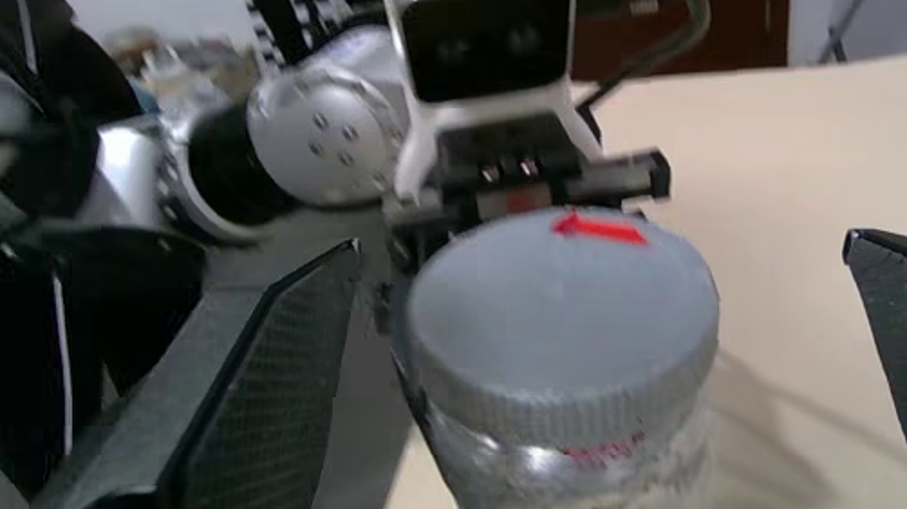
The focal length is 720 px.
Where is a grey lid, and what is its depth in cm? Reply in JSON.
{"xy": [553, 338], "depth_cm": 10.8}
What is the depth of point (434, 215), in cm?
18.8
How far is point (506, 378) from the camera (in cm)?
9.8
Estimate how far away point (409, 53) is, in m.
0.180
